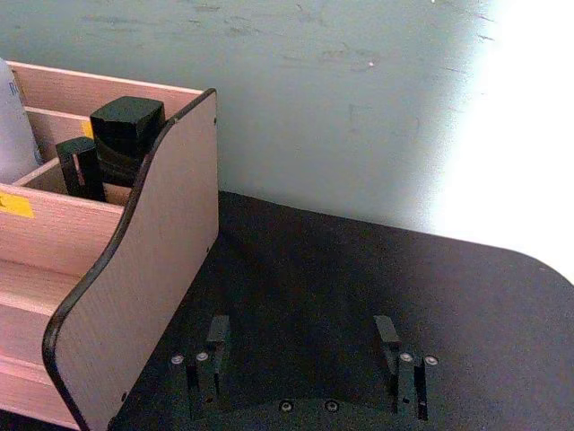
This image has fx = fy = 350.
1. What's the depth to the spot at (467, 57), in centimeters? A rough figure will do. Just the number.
29
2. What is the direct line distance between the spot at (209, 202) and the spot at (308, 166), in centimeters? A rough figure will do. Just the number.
13
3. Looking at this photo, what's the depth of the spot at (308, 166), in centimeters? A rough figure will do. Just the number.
37
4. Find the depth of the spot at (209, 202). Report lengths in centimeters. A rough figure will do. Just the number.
29
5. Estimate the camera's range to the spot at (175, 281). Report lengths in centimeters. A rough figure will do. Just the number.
25
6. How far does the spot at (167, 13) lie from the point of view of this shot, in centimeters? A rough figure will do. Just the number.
31
